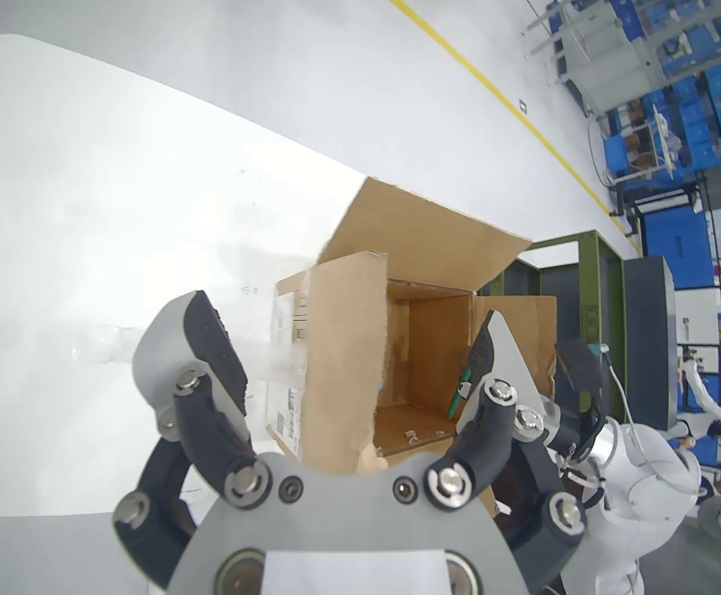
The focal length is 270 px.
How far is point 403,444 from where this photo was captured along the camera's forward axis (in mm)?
375

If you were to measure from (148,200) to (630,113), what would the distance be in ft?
20.491

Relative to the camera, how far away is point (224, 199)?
0.413m

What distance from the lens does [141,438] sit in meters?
0.339

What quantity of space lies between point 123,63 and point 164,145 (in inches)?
35.00

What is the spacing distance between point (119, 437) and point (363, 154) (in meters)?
1.419

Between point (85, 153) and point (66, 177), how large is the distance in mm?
40

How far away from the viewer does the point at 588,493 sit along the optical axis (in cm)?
32.5

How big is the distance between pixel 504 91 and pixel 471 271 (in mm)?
2764

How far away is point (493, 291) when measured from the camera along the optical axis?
1.121 meters

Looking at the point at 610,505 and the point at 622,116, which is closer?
the point at 610,505

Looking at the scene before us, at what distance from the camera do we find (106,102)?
1.095 feet

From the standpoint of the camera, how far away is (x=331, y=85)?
1.269m

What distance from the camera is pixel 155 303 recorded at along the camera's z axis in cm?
35.8

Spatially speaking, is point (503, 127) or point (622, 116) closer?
point (503, 127)

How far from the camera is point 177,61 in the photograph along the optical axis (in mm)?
911

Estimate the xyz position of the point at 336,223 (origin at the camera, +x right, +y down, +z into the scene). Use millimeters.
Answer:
(-29, -148, 516)

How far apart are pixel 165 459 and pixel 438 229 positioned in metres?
0.306

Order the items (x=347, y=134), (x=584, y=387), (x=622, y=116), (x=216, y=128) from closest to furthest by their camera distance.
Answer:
(x=584, y=387), (x=216, y=128), (x=347, y=134), (x=622, y=116)

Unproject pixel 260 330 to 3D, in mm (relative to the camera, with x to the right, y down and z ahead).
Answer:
(-147, 48, 431)

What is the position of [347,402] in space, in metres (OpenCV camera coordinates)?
(-0.003, 0.087, 0.232)

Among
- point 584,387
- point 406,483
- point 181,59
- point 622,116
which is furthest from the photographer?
point 622,116

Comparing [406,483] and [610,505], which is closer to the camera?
[406,483]
